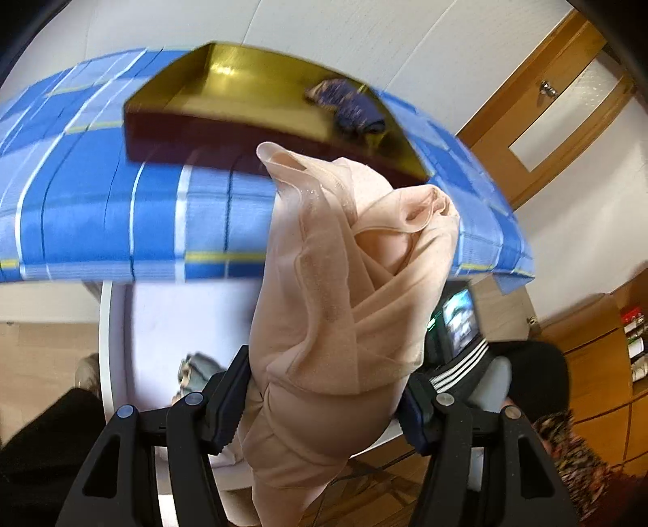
So how far away from us is the spot at pixel 399,379 in this picture (centimetres)?
=> 7.9 centimetres
So how far away from us is the spot at pixel 152,132 in this picture (centimetres)?
=> 12.0 centimetres
So how far away from us is the spot at pixel 478,466 in this picture (centimetres)?
=> 15.1 centimetres
